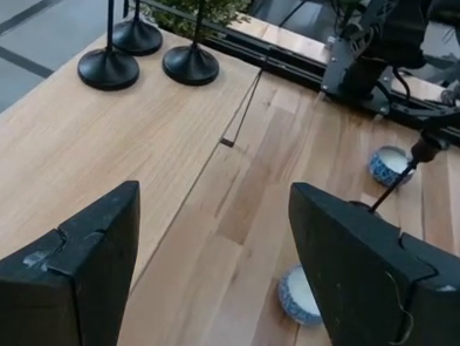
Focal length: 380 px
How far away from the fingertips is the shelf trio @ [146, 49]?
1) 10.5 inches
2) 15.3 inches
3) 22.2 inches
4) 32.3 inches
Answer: 2)
